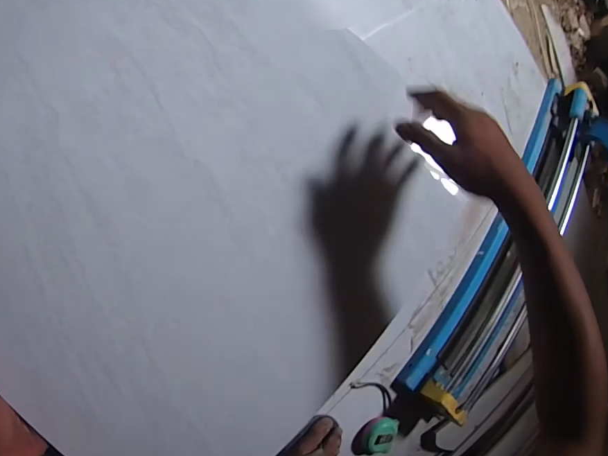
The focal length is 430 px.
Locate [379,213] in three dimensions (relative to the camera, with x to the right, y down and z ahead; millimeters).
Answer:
(88, -16, 486)

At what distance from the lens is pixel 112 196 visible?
1.327 feet

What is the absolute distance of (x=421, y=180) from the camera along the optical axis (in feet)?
1.67

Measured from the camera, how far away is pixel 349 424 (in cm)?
68.0

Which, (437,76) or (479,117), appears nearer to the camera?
(479,117)

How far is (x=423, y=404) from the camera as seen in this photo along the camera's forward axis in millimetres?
761

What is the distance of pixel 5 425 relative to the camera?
12.91 inches

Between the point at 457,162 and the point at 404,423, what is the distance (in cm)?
57.7

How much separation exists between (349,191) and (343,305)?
0.406 feet

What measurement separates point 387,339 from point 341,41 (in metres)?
0.46

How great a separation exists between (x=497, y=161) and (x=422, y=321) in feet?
1.46

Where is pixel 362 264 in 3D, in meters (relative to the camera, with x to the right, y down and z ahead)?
(0.066, 0.040, 0.473)

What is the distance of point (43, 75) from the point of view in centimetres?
39.5

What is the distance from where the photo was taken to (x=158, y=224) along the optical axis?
1.364ft

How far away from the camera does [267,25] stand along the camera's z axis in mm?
484

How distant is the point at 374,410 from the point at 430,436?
0.19m

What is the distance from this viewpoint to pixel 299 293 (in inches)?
17.74

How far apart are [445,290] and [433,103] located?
16.65 inches

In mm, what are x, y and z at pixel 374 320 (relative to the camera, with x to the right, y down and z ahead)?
(83, 103, 474)
